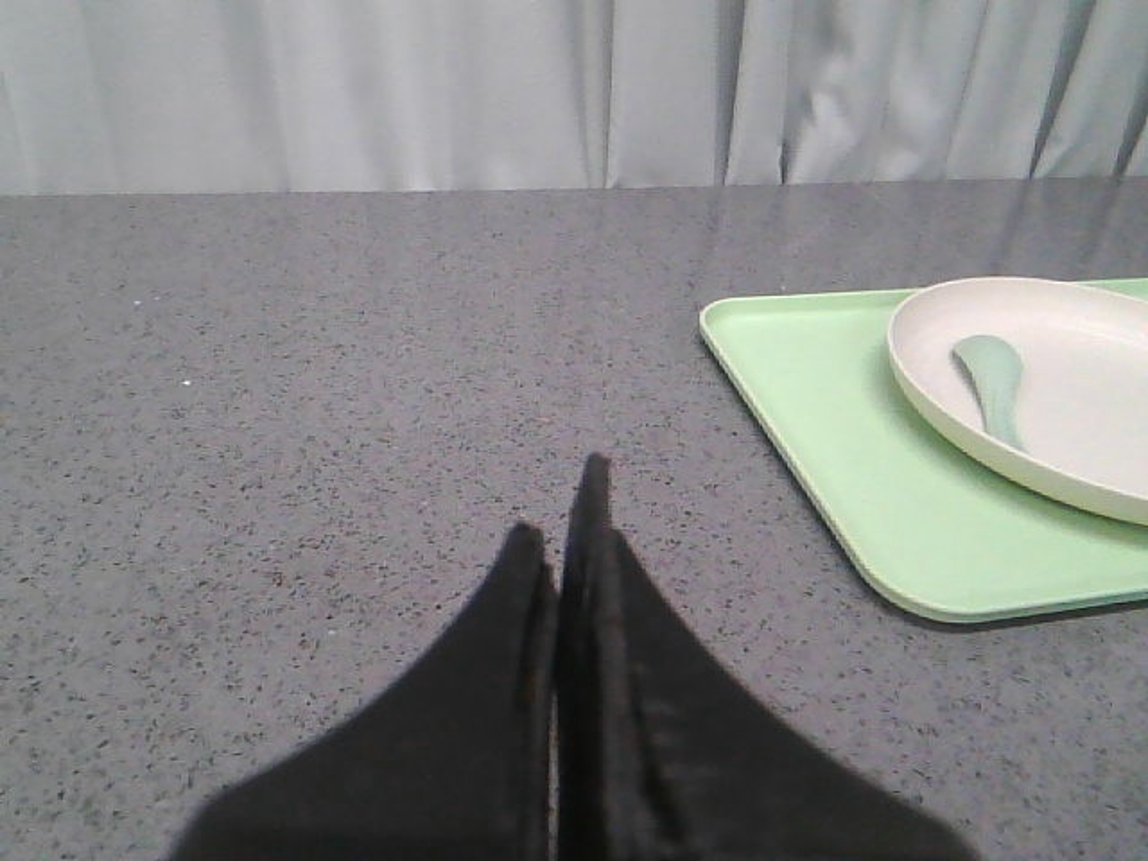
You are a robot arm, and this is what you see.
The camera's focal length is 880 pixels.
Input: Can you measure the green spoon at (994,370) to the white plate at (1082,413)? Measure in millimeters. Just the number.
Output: 51
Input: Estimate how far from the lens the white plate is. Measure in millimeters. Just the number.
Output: 481
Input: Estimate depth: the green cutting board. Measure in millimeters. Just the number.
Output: 396
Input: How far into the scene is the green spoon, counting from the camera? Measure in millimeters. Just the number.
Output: 488
